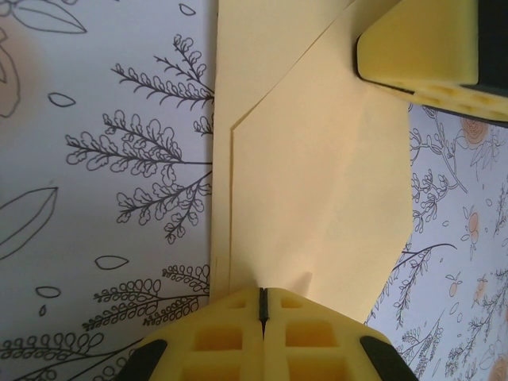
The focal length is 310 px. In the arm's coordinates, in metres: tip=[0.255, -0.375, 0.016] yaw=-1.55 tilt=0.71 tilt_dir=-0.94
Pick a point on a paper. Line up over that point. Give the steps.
Paper: at (318, 175)
Spot straight below the gripper: (256, 300)
Error right in the image ≈ 0.025 m
Error up in the image ≈ 0.038 m
Image right, in the arm's axes = (cos(yaw), sin(yaw)) = (cos(-1.55), sin(-1.55)) = (0.021, -1.000)
Image up, in the arm's axes = (-sin(yaw), cos(yaw)) = (1.000, 0.021)
Move = error right × image right + error up × image up = 0.025 × (0.021, -1.000) + 0.038 × (1.000, 0.021) = (0.039, -0.024) m
New position = tip + move = (0.255, -0.375) + (0.039, -0.024) = (0.294, -0.399) m
Length of the move = √(0.039² + (-0.024)²) = 0.046 m
Lined up before moving (within 0.02 m)? 0.046 ≥ 0.02, so no
